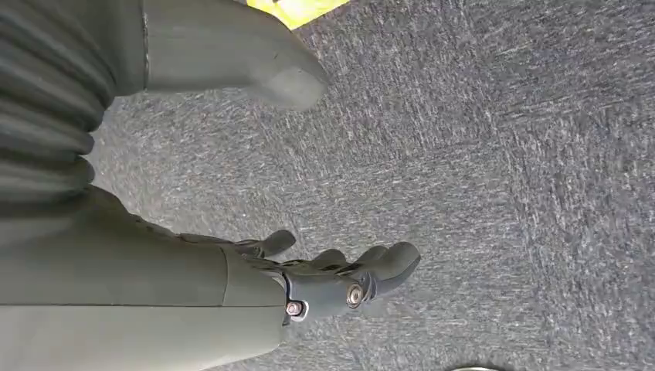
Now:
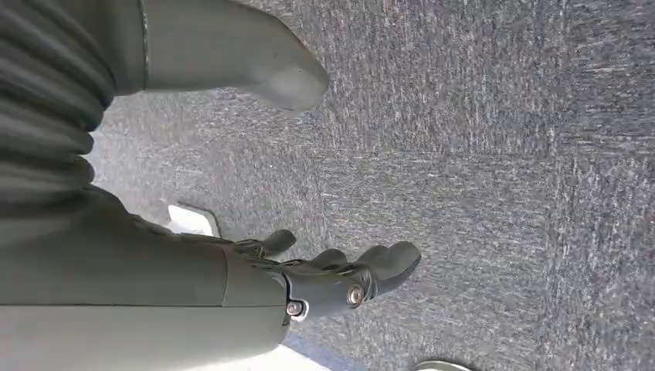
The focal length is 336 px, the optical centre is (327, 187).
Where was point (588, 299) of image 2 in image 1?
[570, 260]
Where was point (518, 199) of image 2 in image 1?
[479, 182]
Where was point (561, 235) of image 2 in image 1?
[526, 205]
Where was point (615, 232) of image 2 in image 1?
[570, 188]
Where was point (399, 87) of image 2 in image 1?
[345, 109]
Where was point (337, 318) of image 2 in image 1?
[345, 356]
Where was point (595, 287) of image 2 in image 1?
[572, 245]
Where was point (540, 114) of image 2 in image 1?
[473, 101]
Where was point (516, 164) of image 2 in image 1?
[467, 150]
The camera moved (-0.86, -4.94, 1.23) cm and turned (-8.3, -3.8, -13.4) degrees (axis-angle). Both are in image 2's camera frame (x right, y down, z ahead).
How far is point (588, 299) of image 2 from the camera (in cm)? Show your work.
Match in image 1: (570, 260)
Lens distortion: small
Without the rotation = (570, 260) rotated by (8.3, 3.8, 13.4) degrees = (578, 270)
Parallax in y = 270 - 299 = -29 px
Pixels from centre = 270 - 187 = 83 px
Depth = (focal length · move down - pixels from centre · move ahead) / parallax = (336 · (-4.94) - 83 · 1.23) / (-29) = (-1659.84 - 102.09) / (-29) = -1761.93 / (-29) = 60.8 cm
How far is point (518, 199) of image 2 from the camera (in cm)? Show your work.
Match in image 1: (479, 182)
Lens distortion: small
Without the rotation = (479, 182) rotated by (8.3, 3.8, 13.4) degrees = (510, 172)
Parallax in y = 172 - 199 = -27 px
Pixels from centre = 172 - 187 = -15 px
Depth = (focal length · move down - pixels from centre · move ahead) / parallax = (336 · (-4.94) - (-15) · 1.23) / (-27) = (-1659.84 - (-18.45)) / (-27) = -1641.39 / (-27) = 60.8 cm
